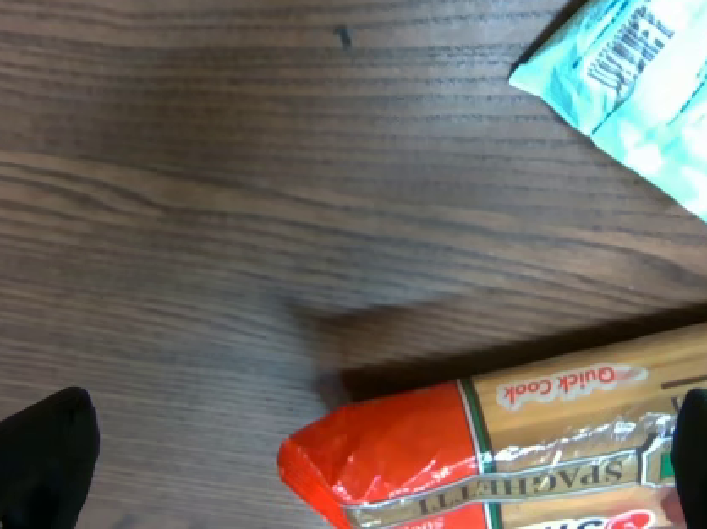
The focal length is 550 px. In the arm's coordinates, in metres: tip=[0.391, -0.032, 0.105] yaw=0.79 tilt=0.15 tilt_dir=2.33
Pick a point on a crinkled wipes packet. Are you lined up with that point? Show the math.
Crinkled wipes packet: pixel (684, 70)
Going straight down, the gripper lands at: (372, 225)
Offset right in the picture ~ 0.090 m
Offset up in the picture ~ 0.058 m
Picture right, in the arm's axes = (cos(yaw), sin(yaw)) = (cos(0.79), sin(0.79)) = (0.704, 0.710)
Picture up, in the arm's axes = (-sin(yaw), cos(yaw)) = (-0.710, 0.704)
Move = offset right * picture right + offset up * picture up = 0.090 * (0.704, 0.710) + 0.058 * (-0.710, 0.704) = (0.022, 0.105) m
Goal = tip + move = (0.391, -0.032) + (0.022, 0.105) = (0.413, 0.073) m
Length of the move = sqrt(0.022**2 + 0.105**2) = 0.107 m
Lined up (within 0.02 m)? 0.107 >= 0.02, so no
